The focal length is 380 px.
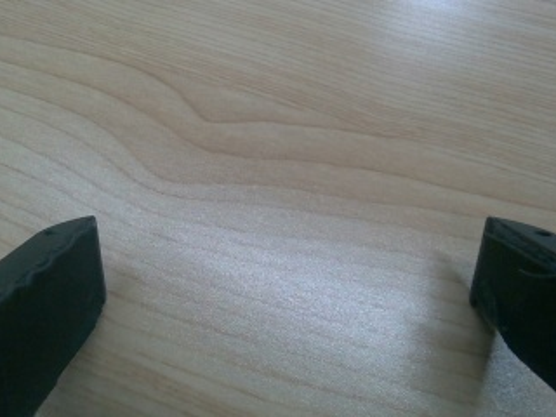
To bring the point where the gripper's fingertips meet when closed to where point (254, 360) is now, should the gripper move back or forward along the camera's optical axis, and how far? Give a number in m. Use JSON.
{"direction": "back", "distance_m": 0.021}

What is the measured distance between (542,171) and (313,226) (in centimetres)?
7.4

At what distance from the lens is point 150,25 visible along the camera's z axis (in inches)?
5.50

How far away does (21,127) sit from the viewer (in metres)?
0.12

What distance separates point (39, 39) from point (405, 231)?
14.5cm

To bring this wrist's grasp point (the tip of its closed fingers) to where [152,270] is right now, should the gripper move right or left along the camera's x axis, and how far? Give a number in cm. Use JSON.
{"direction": "left", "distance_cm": 3.5}

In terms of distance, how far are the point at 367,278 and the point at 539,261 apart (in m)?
0.04

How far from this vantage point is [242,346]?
93mm

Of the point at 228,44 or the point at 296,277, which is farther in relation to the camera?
the point at 228,44

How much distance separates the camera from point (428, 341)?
97mm

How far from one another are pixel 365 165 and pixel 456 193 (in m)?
0.03

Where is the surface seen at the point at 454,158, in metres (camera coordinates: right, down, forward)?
(0.054, -0.015, 0.121)

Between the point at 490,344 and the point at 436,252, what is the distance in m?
0.03

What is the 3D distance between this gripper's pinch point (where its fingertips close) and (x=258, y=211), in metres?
0.01

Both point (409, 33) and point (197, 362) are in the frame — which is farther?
point (409, 33)

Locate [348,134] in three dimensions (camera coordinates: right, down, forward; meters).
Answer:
(0.022, -0.024, 0.122)

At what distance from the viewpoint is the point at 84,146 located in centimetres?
11.4

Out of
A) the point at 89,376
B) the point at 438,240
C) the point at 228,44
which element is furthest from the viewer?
the point at 228,44

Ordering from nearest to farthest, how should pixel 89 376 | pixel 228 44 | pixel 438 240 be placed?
pixel 89 376 < pixel 438 240 < pixel 228 44

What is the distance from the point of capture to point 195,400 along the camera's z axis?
87mm

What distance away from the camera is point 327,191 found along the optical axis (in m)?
0.11

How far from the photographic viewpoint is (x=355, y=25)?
14.4 cm

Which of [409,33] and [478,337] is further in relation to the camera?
[409,33]

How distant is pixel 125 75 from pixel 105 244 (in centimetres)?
6.2

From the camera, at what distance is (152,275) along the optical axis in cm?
9.8

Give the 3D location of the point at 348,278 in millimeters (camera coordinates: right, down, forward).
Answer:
(19, 19, 102)

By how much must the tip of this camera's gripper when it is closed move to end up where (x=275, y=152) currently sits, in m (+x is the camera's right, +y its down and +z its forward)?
(-0.002, -0.024, 0.005)
